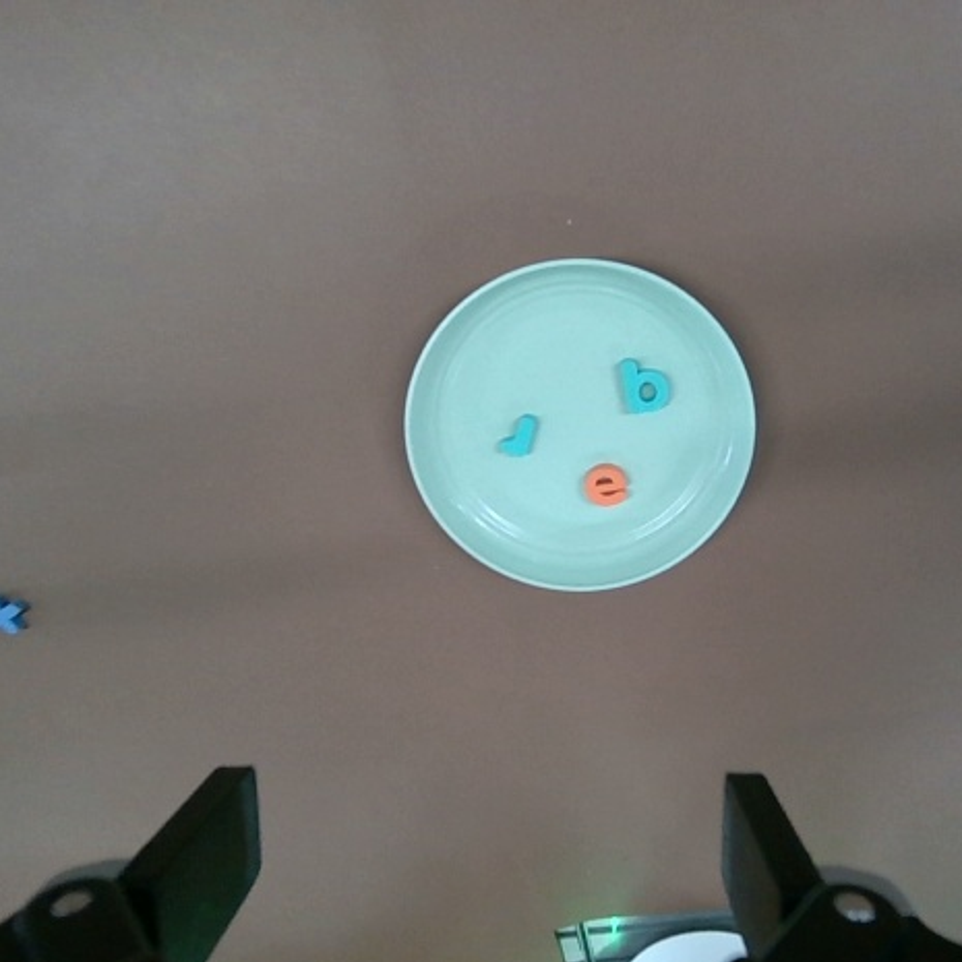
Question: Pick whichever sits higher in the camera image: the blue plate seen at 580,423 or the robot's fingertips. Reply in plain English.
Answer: The blue plate seen at 580,423 is higher in the camera image.

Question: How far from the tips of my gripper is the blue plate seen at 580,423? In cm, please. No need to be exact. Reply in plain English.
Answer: The distance from the fingertips to the blue plate seen at 580,423 is 33 cm.

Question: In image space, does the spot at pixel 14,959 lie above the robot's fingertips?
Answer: No.

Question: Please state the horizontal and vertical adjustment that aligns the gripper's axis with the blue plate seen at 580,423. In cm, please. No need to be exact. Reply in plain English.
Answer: The in-plane displacement from the gripper axis to the blue plate seen at 580,423 amounts to 3 cm right and 7 cm up.

